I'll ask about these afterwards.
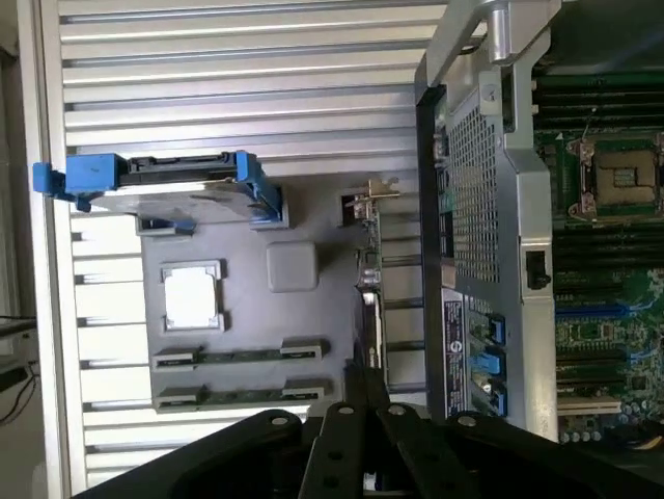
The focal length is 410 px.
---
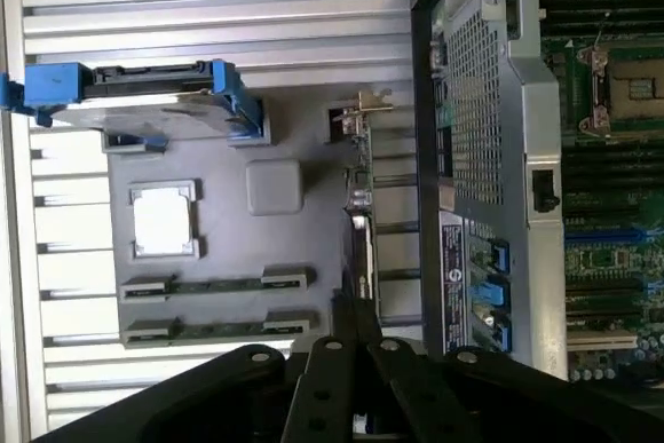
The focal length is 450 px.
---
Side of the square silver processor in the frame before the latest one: left.
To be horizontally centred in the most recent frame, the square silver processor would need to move right.
